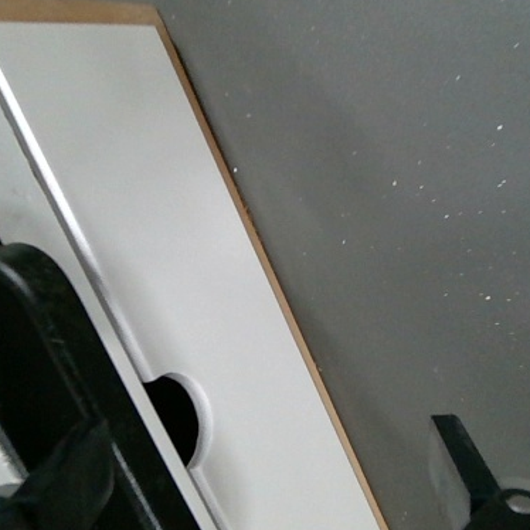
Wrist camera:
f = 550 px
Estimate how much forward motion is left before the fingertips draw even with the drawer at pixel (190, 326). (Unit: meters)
0.068 meters.

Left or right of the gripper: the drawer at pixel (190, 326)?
Left.

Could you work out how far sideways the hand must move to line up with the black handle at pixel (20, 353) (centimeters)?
Left by 7.0 centimeters.

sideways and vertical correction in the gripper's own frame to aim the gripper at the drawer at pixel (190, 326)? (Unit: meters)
Left by 0.038 meters and up by 0.022 meters.

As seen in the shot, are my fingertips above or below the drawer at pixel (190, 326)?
Below.

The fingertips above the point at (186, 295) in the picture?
No.

